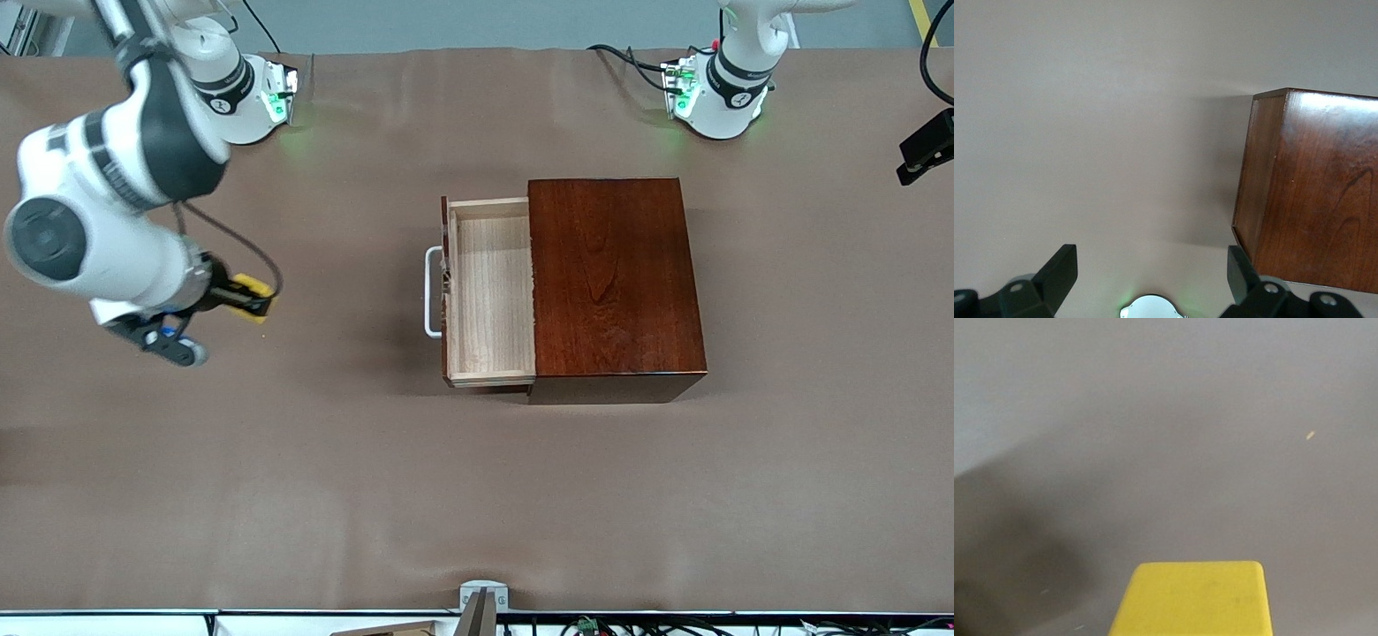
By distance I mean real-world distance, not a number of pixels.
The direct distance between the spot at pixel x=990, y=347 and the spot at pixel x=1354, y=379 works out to 12.4 in.
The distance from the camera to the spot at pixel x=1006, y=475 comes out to 17.1 in.
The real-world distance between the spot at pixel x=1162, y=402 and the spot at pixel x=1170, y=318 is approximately 2.8 in.
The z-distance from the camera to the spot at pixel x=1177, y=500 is 17.1 in.
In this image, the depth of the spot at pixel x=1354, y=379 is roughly 15.3 in.
